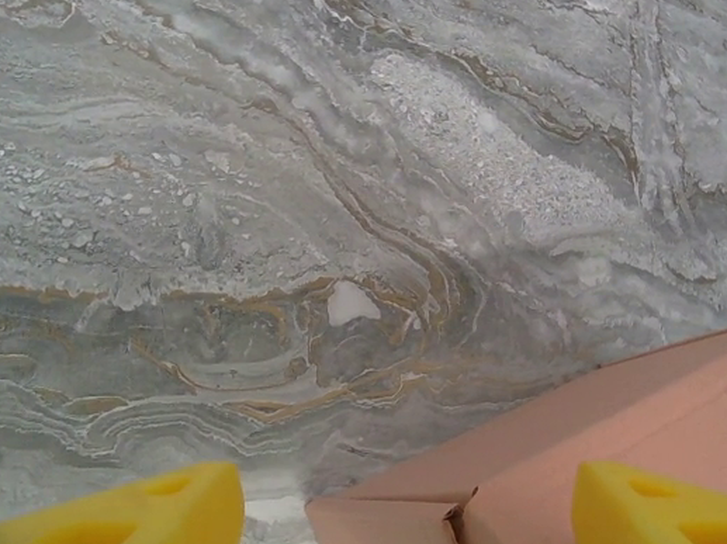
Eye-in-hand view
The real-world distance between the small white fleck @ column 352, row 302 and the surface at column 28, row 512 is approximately 12 cm.
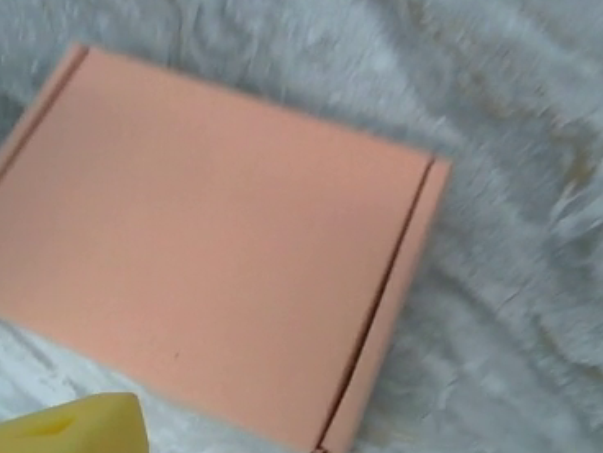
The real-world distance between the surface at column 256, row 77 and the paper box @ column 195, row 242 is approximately 10 cm.
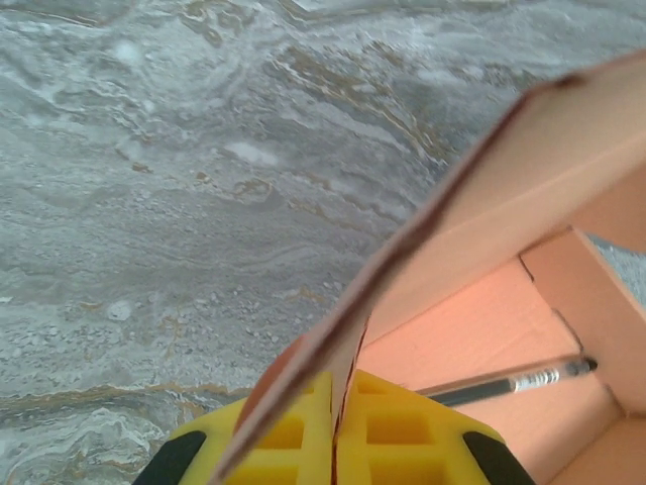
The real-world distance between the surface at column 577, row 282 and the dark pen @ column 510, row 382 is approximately 6 cm.
